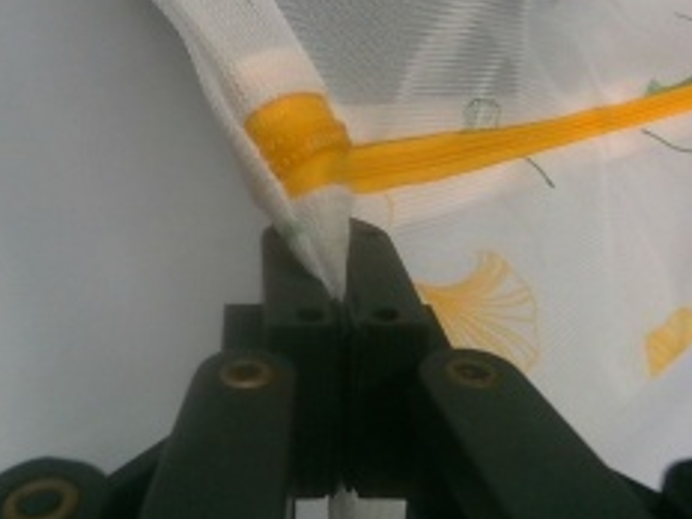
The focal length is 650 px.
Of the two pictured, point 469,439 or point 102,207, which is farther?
point 102,207

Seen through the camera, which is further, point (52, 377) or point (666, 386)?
point (666, 386)

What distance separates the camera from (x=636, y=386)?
26.8cm

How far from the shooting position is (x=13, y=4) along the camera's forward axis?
169 mm

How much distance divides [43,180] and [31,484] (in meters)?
0.131

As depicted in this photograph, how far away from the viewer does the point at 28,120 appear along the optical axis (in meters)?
0.168

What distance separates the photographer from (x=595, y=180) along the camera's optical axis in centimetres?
26.4

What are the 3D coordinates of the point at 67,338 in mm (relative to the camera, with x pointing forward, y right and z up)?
(167, -75, -21)

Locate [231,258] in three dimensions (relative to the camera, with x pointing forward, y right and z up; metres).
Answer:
(0.193, -0.035, 0.001)

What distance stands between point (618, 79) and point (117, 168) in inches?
8.21

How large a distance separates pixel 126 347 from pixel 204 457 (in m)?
0.124

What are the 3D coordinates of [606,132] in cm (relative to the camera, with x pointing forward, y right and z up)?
(27.2, 10.3, 5.1)

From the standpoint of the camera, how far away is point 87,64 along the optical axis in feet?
0.583

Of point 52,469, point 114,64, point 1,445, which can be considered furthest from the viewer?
point 114,64

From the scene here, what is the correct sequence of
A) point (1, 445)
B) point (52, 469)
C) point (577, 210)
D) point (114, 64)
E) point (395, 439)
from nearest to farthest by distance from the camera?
point (52, 469) < point (395, 439) < point (1, 445) < point (114, 64) < point (577, 210)

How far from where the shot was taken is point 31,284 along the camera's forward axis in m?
0.164

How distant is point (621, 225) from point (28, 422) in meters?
0.224

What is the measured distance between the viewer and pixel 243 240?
196mm

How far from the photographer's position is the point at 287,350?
85 mm

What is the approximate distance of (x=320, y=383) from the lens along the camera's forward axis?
0.084 m

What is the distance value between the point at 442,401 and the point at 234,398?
0.022m

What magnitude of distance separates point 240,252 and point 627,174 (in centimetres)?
16.8

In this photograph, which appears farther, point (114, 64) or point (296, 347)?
point (114, 64)
